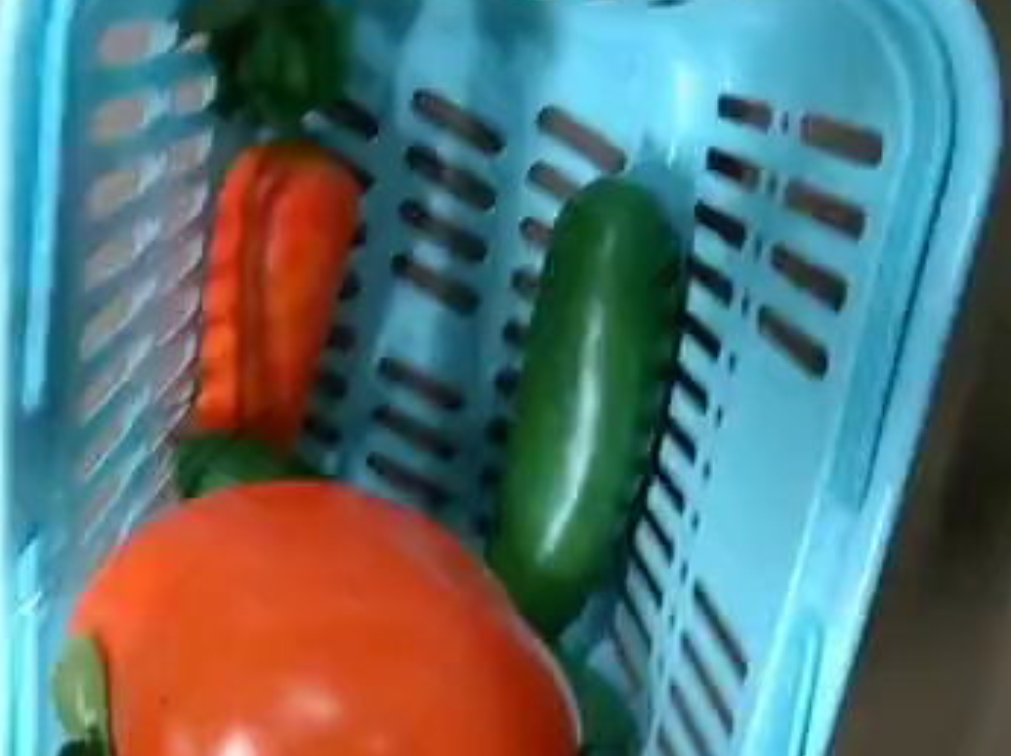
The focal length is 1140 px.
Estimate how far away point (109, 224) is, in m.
0.26
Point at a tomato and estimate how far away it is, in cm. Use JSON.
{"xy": [344, 725], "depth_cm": 12.8}
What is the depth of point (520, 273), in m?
0.39
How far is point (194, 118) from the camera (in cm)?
32.9
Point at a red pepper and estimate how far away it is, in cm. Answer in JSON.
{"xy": [291, 197], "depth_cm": 33.6}
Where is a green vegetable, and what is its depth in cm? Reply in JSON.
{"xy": [605, 323], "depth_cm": 35.2}
